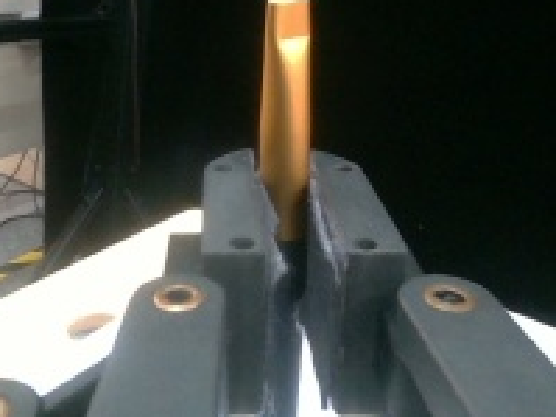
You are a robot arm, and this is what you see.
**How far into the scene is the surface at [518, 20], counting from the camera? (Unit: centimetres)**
~112.1 cm.

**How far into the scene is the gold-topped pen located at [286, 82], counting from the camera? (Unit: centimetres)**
~9.5 cm.

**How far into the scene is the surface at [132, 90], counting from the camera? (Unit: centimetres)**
~146.1 cm.

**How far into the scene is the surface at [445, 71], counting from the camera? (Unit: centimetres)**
~121.3 cm.

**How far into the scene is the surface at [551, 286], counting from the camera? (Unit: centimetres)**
~123.1 cm.

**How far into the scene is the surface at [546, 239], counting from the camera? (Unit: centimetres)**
~121.1 cm.

